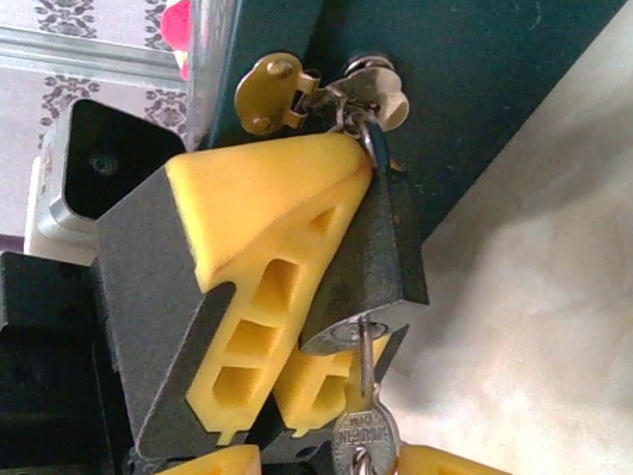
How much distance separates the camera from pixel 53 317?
0.133m

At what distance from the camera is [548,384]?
0.122 m

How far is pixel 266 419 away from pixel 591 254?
0.079 m

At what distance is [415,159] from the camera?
14.4 cm

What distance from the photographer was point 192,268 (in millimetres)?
95

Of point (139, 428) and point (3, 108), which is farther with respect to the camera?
point (3, 108)

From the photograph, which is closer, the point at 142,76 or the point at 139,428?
the point at 139,428

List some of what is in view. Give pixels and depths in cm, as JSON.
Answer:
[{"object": "brass hasp", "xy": [275, 90], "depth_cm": 11.3}, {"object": "padlock", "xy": [373, 259], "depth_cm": 10.0}, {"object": "key", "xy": [362, 415], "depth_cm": 9.7}]

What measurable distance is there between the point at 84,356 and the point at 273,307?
6.2 centimetres

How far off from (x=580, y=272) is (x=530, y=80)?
4.5cm

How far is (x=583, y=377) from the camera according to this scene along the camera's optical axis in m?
0.112

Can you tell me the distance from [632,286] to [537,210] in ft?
0.108

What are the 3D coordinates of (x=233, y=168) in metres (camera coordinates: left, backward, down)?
(0.015, -0.102, -0.013)

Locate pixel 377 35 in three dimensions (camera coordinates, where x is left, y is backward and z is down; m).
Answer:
(-0.012, -0.111, -0.040)

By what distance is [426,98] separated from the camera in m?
0.127

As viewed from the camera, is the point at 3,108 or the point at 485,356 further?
the point at 3,108

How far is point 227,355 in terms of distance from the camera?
10.1 cm

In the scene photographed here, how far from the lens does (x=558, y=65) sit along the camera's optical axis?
122 mm
